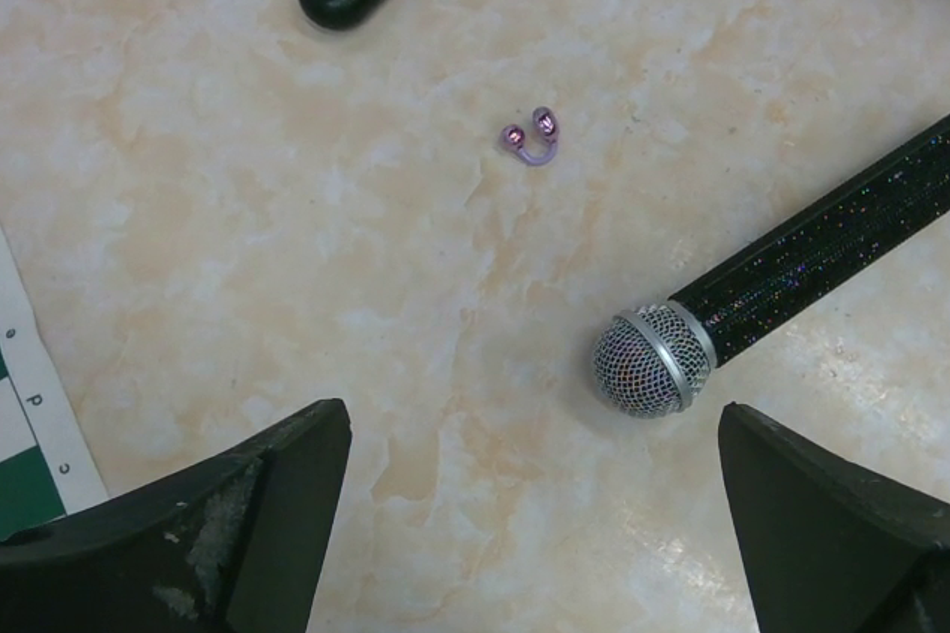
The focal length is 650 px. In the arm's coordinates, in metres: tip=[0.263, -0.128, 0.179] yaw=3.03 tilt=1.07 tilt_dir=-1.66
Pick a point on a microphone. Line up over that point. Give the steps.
Microphone: at (796, 264)
Going straight down, the gripper lands at: (544, 446)
Error right in the picture ~ 0.114 m
Error up in the picture ~ 0.079 m
Picture right, in the arm's axes = (cos(yaw), sin(yaw)) = (cos(3.03), sin(3.03)) = (-0.994, 0.111)
Picture up, in the arm's axes = (-sin(yaw), cos(yaw)) = (-0.111, -0.994)
Move = error right * picture right + error up * picture up = 0.114 * (-0.994, 0.111) + 0.079 * (-0.111, -0.994) = (-0.122, -0.066) m
Target = tip + move = (0.263, -0.128) + (-0.122, -0.066) = (0.141, -0.194) m
Length of the move = sqrt((-0.122)**2 + (-0.066)**2) = 0.139 m
Lined up to begin with (within 0.02 m)? 0.139 >= 0.02, so no
